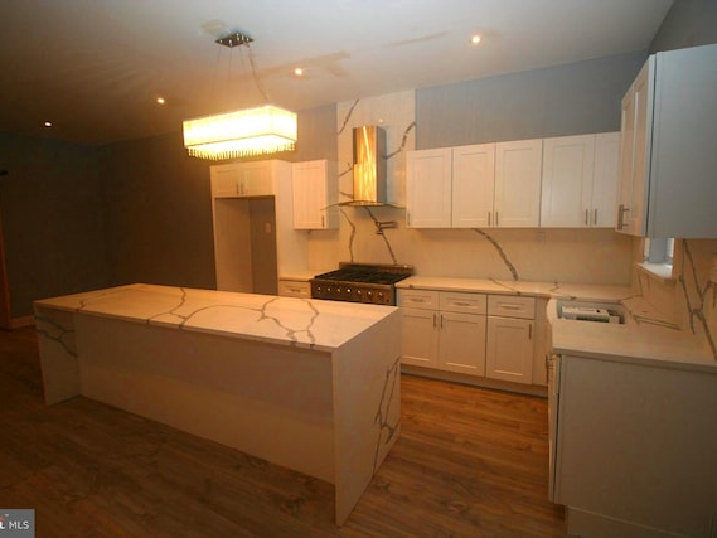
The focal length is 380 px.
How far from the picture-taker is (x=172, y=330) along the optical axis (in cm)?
254

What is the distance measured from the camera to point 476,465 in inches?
89.8

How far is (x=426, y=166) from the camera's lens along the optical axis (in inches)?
137

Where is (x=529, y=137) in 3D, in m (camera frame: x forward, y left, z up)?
(3.37, -1.49, 1.14)

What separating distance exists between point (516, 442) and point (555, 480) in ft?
2.40

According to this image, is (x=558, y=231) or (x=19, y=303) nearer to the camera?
(x=558, y=231)

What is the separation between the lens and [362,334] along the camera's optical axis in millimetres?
1930

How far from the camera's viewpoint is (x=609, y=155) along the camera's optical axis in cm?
288

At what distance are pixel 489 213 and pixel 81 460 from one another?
341 cm

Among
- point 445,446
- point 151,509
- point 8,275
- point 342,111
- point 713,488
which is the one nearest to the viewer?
point 713,488

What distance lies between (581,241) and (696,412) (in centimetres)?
196

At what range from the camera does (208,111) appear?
426cm

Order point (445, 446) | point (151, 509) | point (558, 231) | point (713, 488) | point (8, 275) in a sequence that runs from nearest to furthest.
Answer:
1. point (713, 488)
2. point (151, 509)
3. point (445, 446)
4. point (558, 231)
5. point (8, 275)

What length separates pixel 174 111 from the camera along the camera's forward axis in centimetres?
430

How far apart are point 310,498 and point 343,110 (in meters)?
3.58

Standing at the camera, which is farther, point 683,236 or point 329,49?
point 329,49

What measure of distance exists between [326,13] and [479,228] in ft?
7.16

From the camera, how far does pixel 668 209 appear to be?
1.61 metres

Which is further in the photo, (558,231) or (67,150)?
(67,150)

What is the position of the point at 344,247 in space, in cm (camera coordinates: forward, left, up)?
(427, 16, 24)

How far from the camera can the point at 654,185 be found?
162 centimetres

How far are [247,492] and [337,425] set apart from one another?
768 millimetres

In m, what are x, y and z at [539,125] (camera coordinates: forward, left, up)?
(3.34, -1.56, 1.24)
